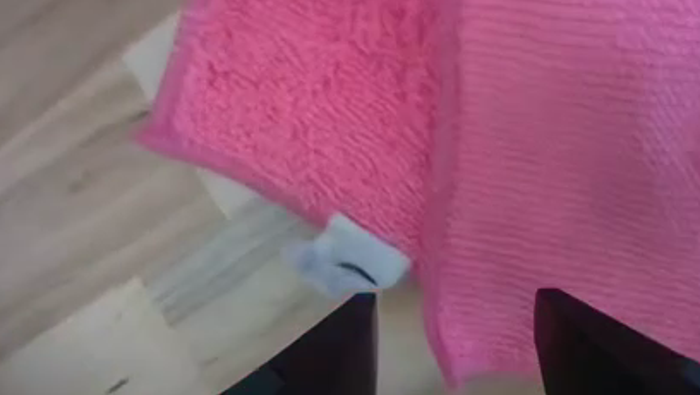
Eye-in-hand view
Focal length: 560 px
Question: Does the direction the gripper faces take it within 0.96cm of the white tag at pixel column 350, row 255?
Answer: No

